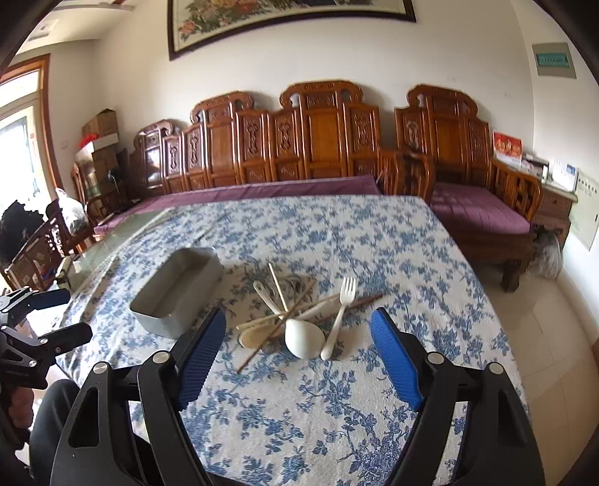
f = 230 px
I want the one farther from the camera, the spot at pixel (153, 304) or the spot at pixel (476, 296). The spot at pixel (153, 304) is further away.
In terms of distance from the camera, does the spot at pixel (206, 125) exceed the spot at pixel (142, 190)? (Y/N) N
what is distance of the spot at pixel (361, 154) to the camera Close to 127 cm.
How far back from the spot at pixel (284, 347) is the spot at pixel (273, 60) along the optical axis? 80 cm more distance.
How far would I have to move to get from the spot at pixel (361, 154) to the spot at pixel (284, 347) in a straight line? 126 cm or so.
